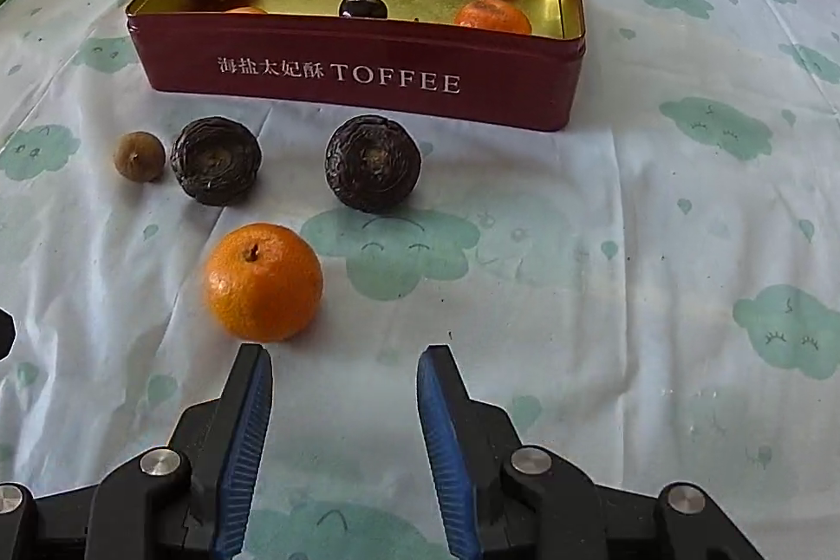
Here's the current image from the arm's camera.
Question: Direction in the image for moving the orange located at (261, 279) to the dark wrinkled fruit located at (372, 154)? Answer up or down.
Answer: up

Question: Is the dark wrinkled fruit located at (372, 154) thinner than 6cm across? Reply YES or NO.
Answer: YES.

